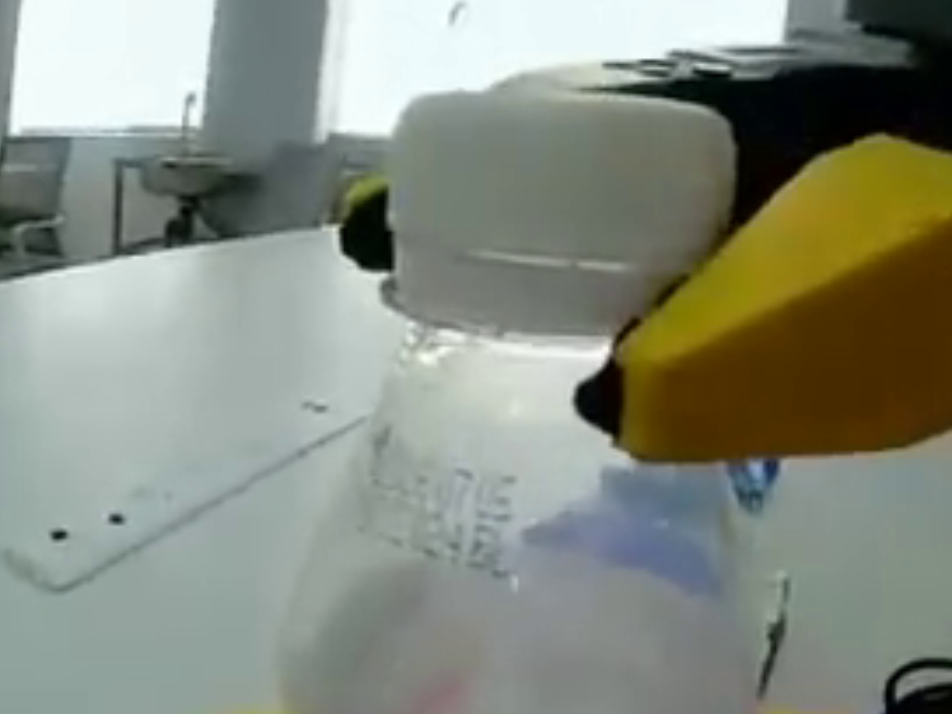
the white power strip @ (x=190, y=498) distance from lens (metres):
0.371
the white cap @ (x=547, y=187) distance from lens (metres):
0.060
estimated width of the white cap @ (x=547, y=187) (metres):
0.030
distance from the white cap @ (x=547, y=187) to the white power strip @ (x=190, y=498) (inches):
14.4
